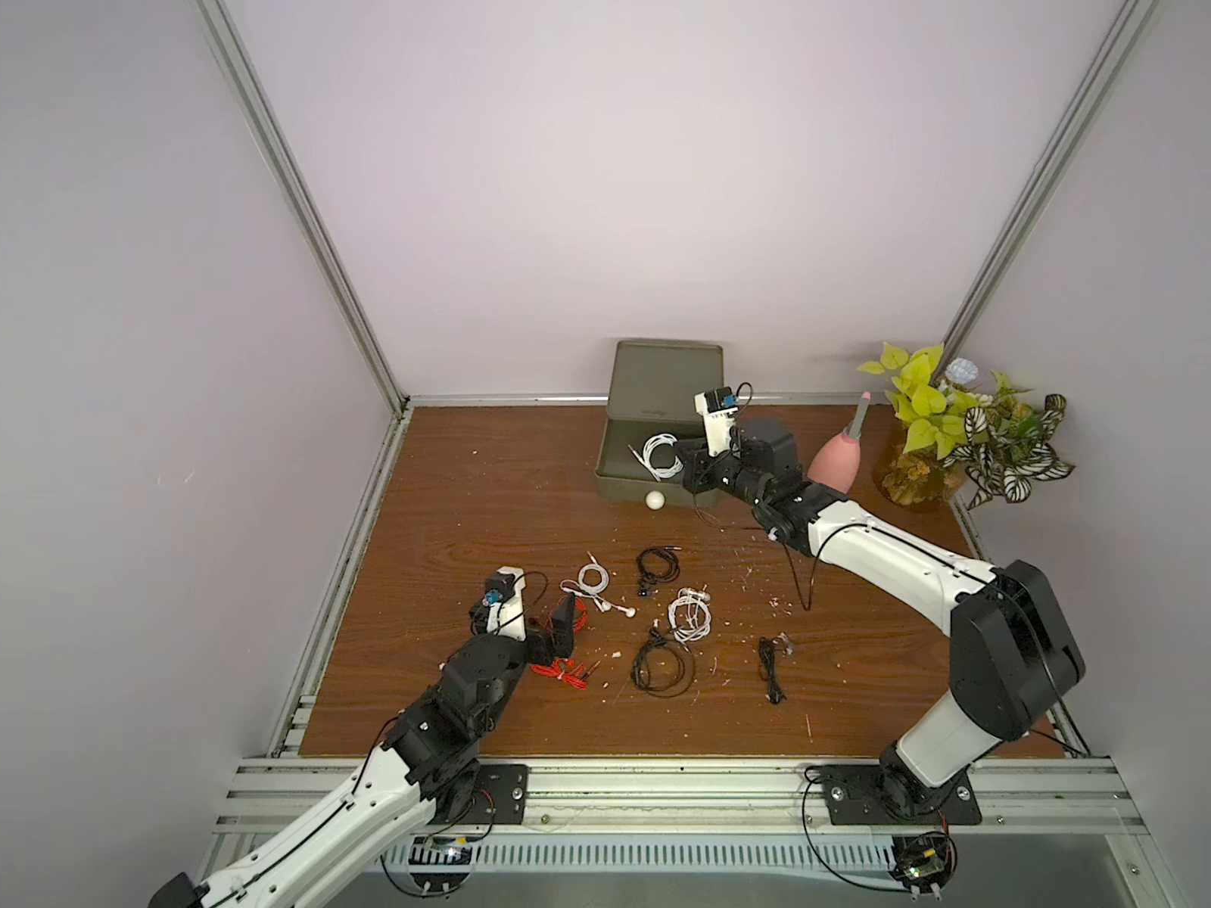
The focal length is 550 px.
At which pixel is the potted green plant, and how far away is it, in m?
(924, 464), 0.962 m
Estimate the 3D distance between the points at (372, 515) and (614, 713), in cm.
60.4
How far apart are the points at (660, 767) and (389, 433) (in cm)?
90.1
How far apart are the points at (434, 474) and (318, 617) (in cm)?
32.7
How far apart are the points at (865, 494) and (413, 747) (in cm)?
87.9
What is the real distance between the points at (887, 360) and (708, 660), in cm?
60.1
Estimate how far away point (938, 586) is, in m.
0.49
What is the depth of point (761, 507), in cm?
66.1
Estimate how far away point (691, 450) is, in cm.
75.5
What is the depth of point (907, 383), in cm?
92.4
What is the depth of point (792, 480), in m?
0.68
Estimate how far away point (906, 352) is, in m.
0.96
